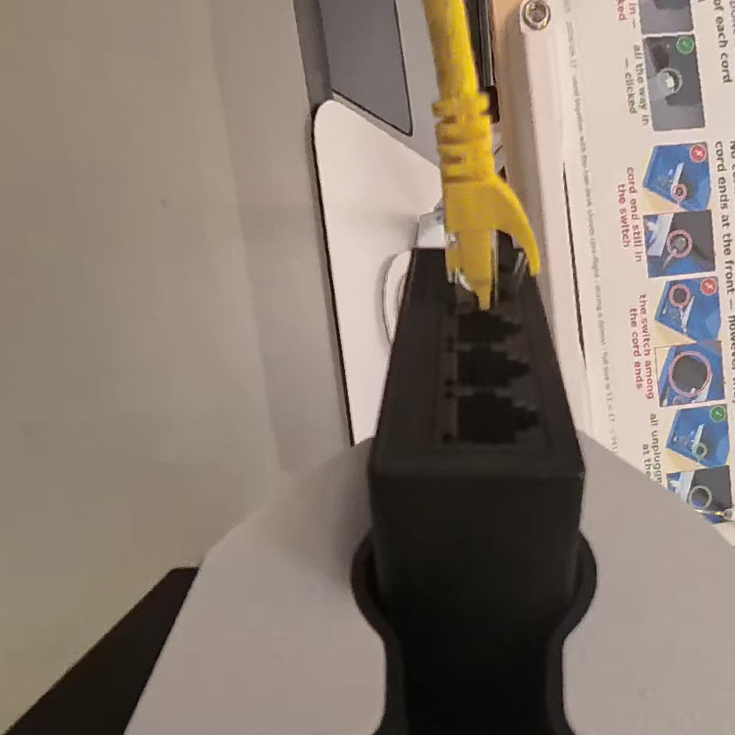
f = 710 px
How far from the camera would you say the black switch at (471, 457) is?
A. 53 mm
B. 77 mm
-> B.
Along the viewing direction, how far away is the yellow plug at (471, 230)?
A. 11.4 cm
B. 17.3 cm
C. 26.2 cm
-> A.
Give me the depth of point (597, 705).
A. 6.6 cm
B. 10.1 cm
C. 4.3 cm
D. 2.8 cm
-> A.
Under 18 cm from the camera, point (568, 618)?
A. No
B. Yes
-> B.
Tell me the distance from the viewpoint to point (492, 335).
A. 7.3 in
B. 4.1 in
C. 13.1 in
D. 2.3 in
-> B.
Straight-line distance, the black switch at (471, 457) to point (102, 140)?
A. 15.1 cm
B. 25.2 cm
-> B.
